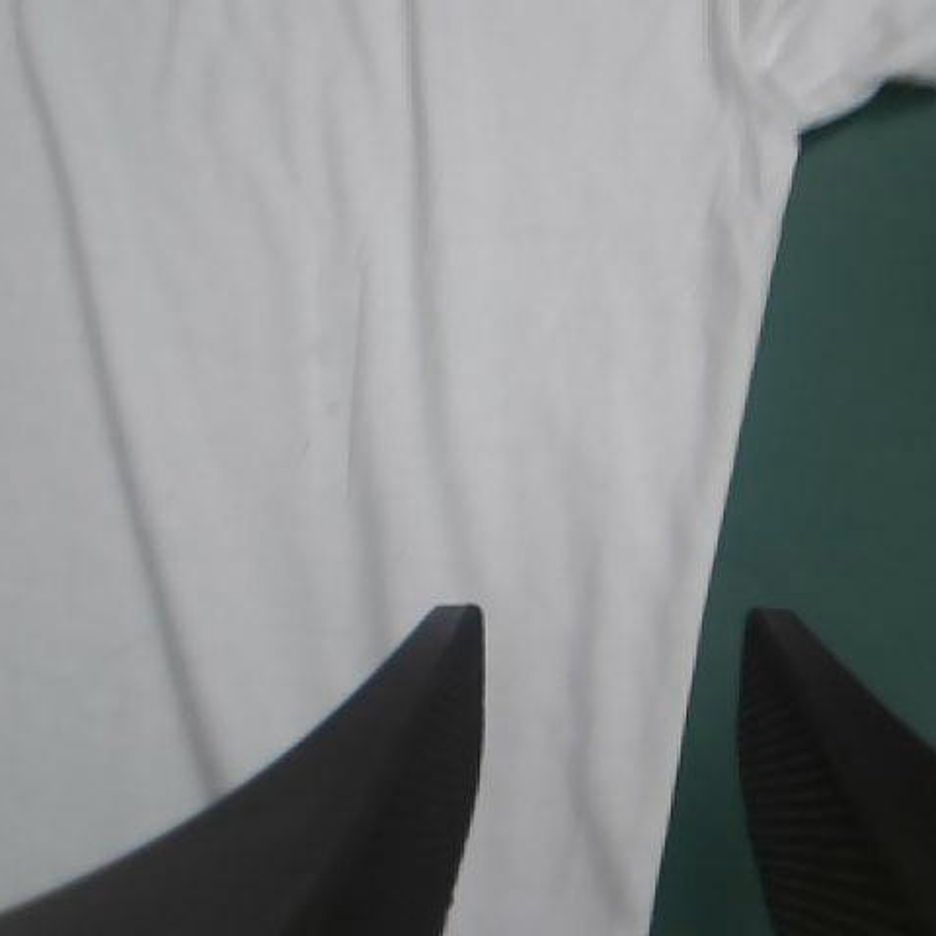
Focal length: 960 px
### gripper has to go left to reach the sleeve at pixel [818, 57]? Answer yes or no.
No

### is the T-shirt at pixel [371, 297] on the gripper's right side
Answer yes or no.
No

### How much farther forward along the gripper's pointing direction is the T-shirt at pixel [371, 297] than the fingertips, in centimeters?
Estimated 24.4 centimeters.

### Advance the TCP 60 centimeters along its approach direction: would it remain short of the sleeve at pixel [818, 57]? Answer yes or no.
No

